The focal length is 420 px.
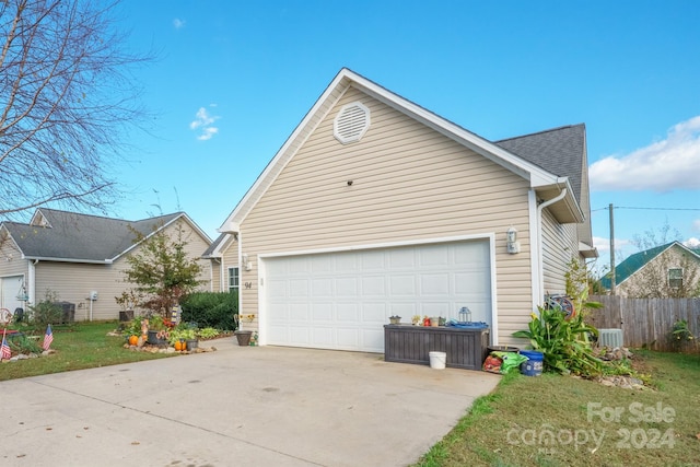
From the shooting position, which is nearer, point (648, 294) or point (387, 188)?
point (387, 188)

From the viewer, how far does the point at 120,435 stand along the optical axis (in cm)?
394

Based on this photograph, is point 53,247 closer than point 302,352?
No

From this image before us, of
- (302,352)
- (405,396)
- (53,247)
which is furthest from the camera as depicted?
(53,247)

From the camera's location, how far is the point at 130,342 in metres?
10.1

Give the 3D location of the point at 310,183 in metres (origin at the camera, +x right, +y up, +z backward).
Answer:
(-0.95, 1.20, -9.90)

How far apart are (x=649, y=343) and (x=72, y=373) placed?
1218 cm

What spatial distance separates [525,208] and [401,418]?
178 inches

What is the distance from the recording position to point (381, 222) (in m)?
8.80

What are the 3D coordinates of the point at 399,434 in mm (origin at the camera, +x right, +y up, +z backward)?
(466, -1884, -3887)

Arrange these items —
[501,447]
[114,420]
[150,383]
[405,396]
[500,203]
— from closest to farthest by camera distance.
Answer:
[501,447], [114,420], [405,396], [150,383], [500,203]

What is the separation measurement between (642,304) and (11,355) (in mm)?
14107

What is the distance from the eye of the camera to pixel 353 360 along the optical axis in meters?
7.96

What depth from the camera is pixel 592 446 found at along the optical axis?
3.56m

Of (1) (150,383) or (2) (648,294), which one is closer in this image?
(1) (150,383)

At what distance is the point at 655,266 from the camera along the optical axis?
46.2ft

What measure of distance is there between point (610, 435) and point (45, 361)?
9471 millimetres

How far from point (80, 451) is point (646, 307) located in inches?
446

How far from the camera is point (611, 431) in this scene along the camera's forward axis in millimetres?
3943

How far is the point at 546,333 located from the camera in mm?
6715

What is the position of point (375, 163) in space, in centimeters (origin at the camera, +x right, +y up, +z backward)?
(56, 151, -897)

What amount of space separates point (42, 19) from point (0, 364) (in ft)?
20.6

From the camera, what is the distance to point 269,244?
34.5 ft
